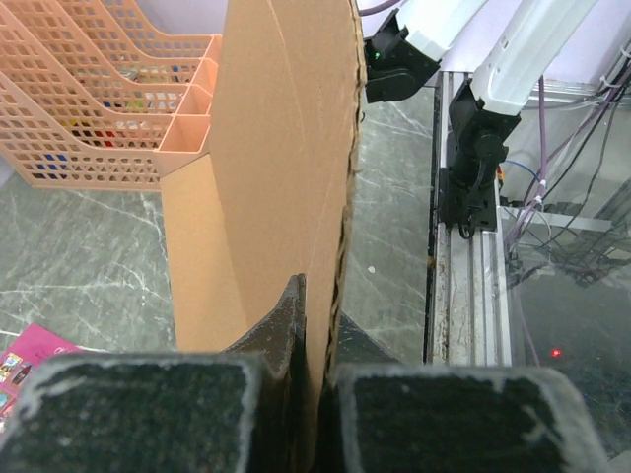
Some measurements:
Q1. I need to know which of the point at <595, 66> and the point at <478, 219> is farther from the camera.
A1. the point at <595, 66>

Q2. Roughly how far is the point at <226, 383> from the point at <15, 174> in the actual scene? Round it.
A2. roughly 81 centimeters

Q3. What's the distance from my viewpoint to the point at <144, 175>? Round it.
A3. roughly 59 centimeters

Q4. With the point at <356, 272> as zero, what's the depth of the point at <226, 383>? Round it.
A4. roughly -48 centimeters

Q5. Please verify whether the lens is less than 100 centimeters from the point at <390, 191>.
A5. yep

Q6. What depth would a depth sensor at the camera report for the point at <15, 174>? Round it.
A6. roughly 66 centimeters

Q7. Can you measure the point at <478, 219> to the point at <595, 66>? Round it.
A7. roughly 44 centimeters

